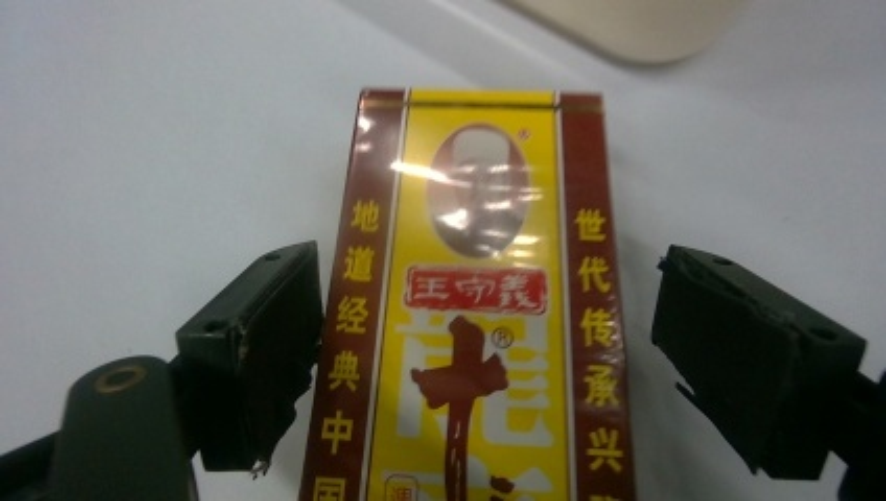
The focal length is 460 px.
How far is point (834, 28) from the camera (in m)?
0.144
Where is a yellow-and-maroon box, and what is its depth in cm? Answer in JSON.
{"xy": [471, 395], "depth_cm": 8.4}
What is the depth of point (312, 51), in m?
0.147
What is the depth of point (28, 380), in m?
0.111
